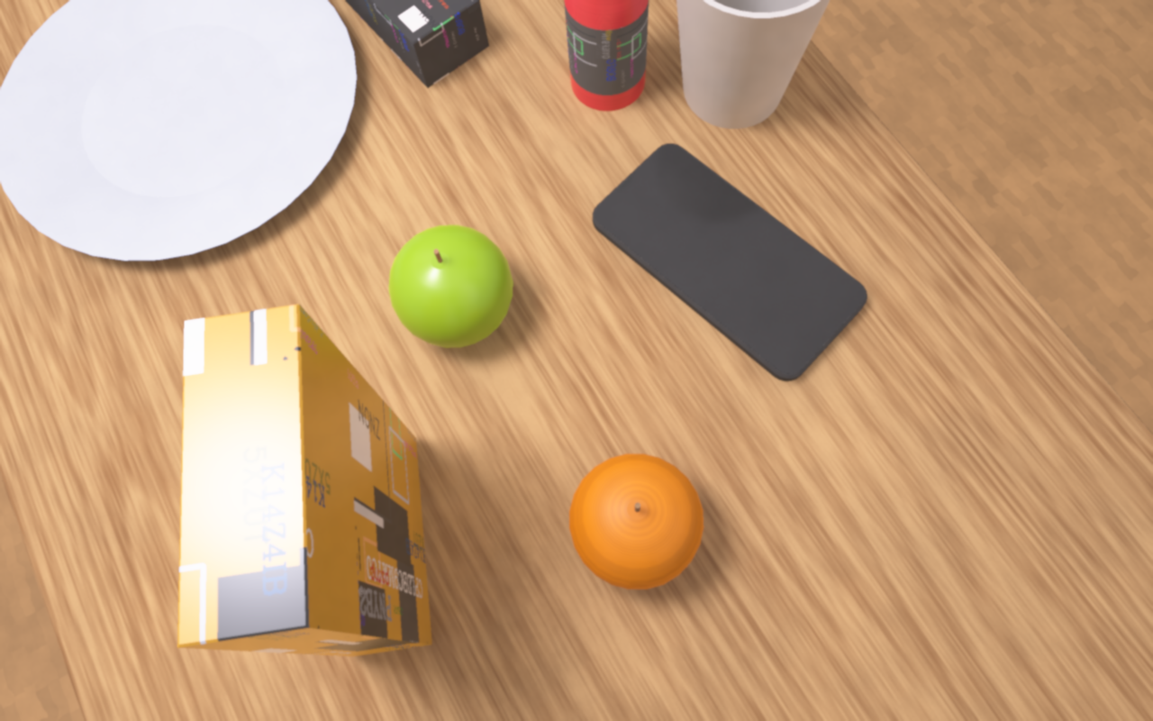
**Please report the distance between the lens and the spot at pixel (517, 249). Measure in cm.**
48.0 centimetres.

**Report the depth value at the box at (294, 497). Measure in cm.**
25.8 centimetres.

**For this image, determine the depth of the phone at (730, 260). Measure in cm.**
46.2 centimetres.

